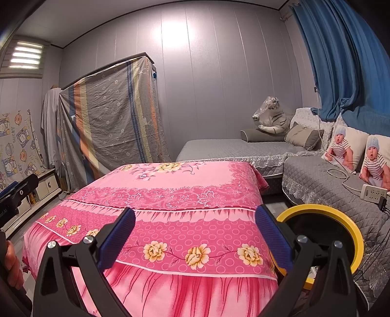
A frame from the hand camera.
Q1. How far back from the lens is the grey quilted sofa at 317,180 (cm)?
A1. Approximately 69.1 cm.

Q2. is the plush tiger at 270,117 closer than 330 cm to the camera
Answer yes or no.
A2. yes

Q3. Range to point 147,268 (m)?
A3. Roughly 0.196 m from the viewpoint.

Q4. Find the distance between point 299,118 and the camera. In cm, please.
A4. Approximately 159.0 cm.

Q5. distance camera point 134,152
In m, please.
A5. Roughly 1.599 m from the viewpoint.

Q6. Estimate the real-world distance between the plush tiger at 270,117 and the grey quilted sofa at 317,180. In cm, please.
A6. It's about 131.2 cm.

